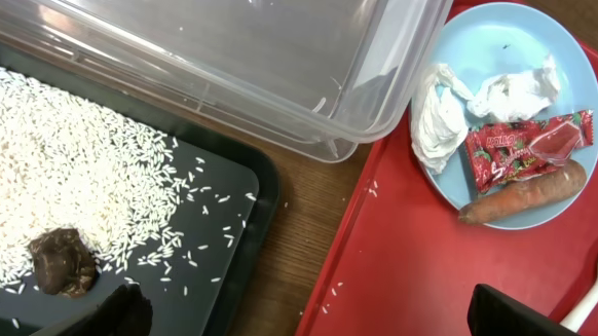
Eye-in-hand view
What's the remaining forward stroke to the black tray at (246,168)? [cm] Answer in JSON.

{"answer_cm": 15.2}

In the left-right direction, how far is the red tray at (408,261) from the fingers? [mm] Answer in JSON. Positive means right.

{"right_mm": 80}

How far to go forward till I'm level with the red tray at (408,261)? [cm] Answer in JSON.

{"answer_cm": 14.4}

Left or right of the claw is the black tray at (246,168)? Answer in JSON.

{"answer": "left"}

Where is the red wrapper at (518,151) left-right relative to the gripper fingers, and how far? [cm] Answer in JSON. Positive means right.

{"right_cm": 16.4}

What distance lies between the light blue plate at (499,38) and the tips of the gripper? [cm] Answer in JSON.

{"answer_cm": 29.9}

